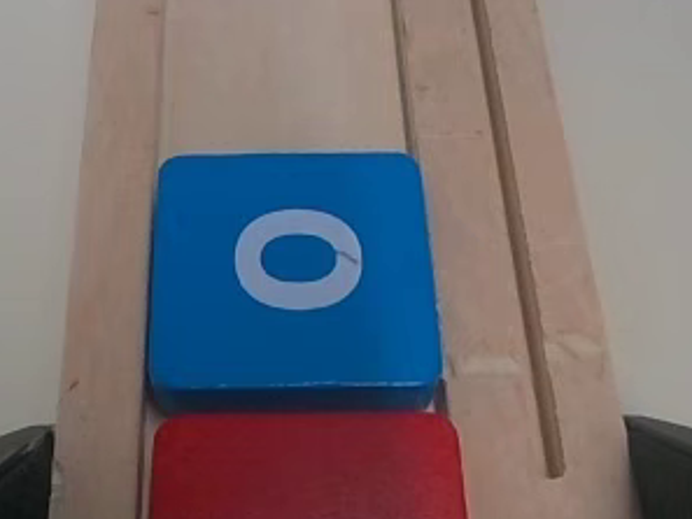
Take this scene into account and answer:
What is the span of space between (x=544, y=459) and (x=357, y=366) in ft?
0.07

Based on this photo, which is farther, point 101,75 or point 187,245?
point 101,75

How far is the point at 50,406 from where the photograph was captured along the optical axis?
0.329 ft

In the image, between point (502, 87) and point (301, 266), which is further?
point (502, 87)

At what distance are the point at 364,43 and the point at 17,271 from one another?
51 mm

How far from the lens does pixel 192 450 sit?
81 mm

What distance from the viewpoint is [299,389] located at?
83 mm

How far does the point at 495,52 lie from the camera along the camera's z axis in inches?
4.60

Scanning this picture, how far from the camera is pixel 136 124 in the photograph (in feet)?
0.36

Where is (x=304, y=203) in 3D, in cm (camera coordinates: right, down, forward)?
(-0.4, -0.6, 9.5)

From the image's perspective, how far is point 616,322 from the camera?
0.365 feet

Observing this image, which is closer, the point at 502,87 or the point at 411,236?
the point at 411,236

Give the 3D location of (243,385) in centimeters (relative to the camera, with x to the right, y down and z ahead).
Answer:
(-0.9, 1.1, 8.2)

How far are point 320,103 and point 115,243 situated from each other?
3.1 centimetres

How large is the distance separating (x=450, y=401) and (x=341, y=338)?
0.046 ft

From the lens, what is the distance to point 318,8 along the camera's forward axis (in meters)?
0.12

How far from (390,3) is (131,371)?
0.06 m

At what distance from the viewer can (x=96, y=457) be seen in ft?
0.29

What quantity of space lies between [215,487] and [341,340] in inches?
0.71

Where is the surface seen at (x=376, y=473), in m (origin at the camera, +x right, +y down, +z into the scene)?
(0.003, 0.019, 0.080)

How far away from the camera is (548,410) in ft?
0.30
